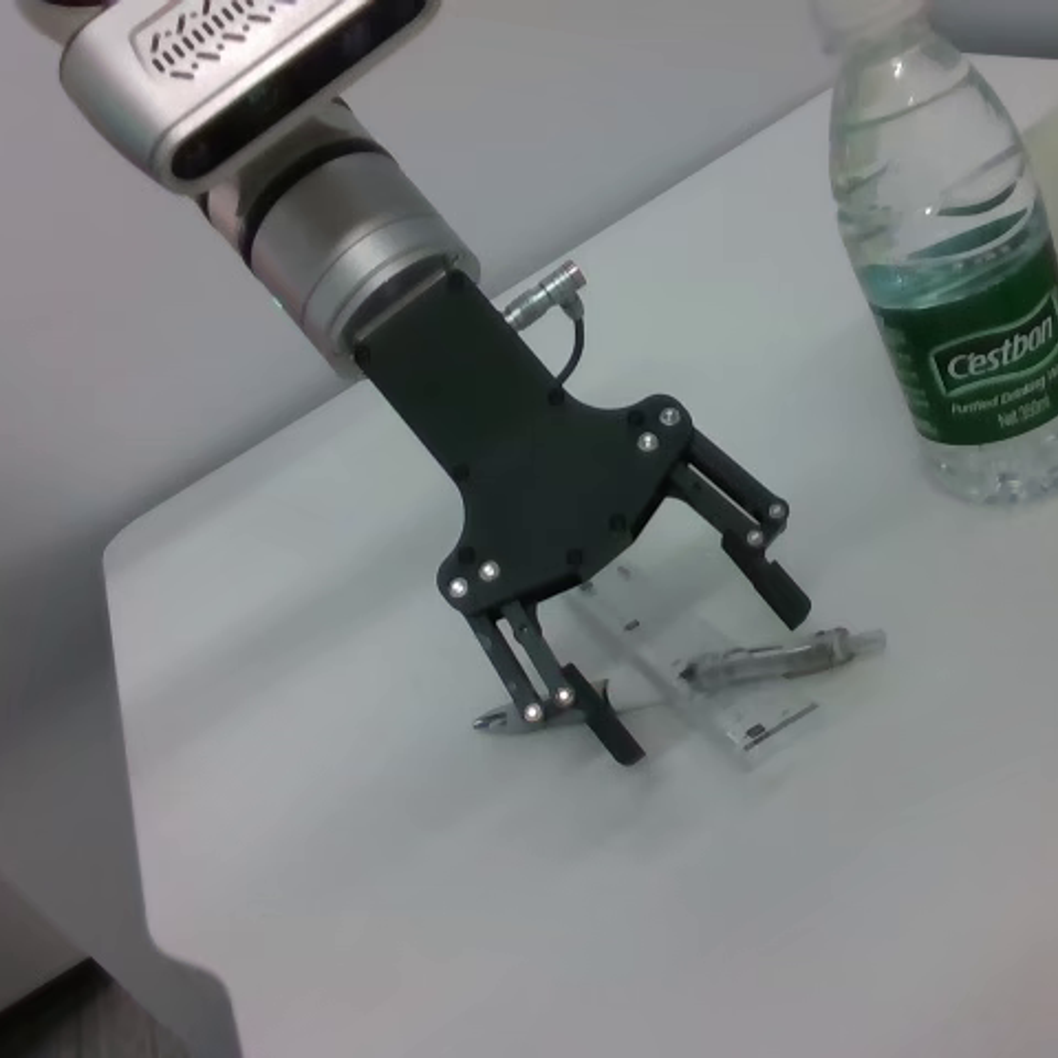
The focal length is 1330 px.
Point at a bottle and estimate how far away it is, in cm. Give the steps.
Pixel: (942, 221)
Edges: (855, 273), (1043, 210)
Span in pixels = sqrt((1043 - 855)**2 + (273 - 210)**2) = 198 px
Physical span ~ 5.8 cm
Distance = focal length * physical span / span in pixels = 1330 * 5.8 / 198 = 39.0 cm
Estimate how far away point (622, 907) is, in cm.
38.3
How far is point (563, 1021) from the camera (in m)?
0.36
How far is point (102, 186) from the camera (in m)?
0.75
